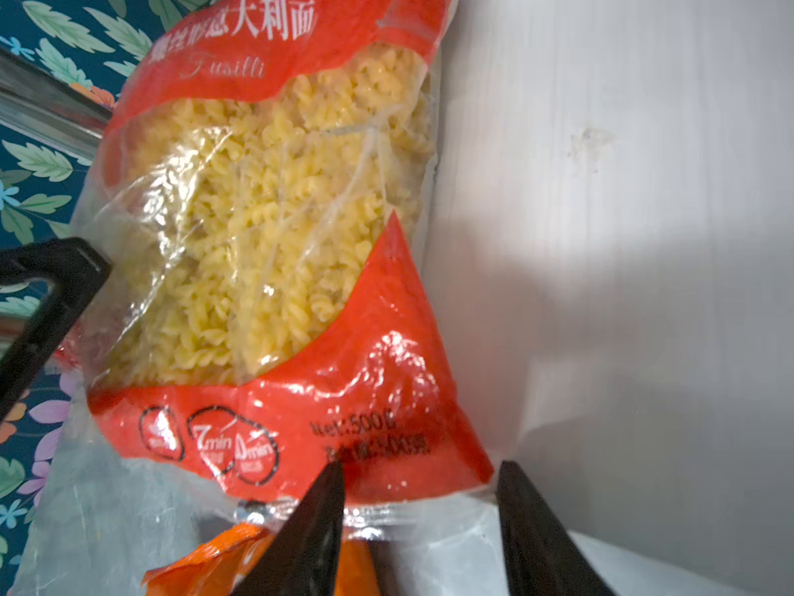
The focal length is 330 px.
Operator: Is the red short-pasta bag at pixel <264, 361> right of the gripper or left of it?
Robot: left
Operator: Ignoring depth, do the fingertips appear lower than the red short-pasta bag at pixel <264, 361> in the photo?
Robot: yes
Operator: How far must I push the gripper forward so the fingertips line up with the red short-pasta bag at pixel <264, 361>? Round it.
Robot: 1 inch
